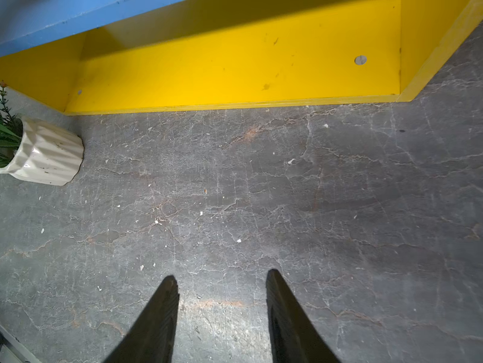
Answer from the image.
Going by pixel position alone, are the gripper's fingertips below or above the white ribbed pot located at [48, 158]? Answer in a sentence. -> In the photo, the gripper's fingertips are below the white ribbed pot located at [48, 158].
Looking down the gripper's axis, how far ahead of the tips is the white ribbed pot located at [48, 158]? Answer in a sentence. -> Along the gripper's pointing direction, the white ribbed pot located at [48, 158] lies ahead of the fingertips by 8.4 in.
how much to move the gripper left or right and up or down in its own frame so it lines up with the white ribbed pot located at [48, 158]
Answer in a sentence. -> The sideways and vertical offset from the gripper's axis to the white ribbed pot located at [48, 158] is 9.9 in to the left and 0.9 in down.
